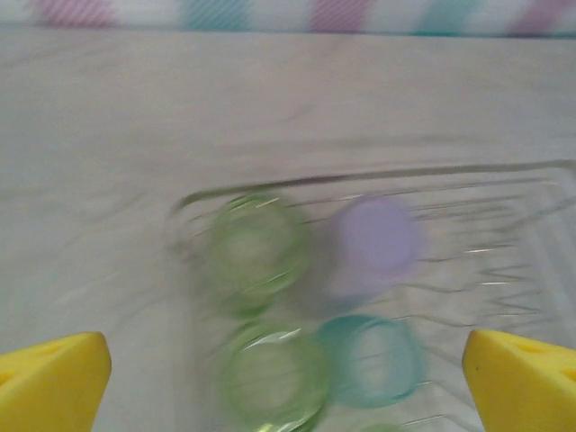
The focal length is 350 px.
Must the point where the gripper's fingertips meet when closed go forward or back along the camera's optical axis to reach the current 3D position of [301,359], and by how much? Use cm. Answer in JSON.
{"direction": "forward", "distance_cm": 9.7}

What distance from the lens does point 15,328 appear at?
0.315 meters

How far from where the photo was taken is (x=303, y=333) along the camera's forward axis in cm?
19.4

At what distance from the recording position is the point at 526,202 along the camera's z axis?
1.498 feet

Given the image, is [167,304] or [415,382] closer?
[415,382]

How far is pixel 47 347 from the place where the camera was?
0.082 m

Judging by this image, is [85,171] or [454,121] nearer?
[85,171]

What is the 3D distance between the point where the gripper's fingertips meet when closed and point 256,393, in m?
0.105

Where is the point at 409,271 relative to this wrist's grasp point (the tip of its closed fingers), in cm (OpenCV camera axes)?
(8.0, -0.1, 13.3)

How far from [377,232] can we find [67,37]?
45.5cm

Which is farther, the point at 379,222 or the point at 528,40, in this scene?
the point at 528,40

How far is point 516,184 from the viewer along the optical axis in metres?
0.464

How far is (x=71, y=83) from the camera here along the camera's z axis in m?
0.414

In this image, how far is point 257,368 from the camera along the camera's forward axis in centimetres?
18.5

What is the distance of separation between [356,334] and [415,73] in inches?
16.50

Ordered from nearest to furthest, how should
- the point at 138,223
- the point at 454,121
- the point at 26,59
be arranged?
1. the point at 138,223
2. the point at 26,59
3. the point at 454,121

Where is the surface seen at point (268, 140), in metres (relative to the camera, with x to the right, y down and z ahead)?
(-0.017, -0.092, 0.428)

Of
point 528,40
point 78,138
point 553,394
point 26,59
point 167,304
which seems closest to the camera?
point 553,394

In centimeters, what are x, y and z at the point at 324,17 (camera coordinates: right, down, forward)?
(5.9, -28.5, 50.0)

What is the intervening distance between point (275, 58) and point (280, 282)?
0.372 metres

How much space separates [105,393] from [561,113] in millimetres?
689

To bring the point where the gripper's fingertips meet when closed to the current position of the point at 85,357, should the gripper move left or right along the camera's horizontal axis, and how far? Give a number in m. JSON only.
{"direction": "left", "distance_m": 0.047}

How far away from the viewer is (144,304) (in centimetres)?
33.9

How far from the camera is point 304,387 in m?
0.185

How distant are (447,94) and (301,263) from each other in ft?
1.385

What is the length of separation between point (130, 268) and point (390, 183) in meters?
0.310

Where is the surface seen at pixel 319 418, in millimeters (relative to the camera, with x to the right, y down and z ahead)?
(19, 105, 183)
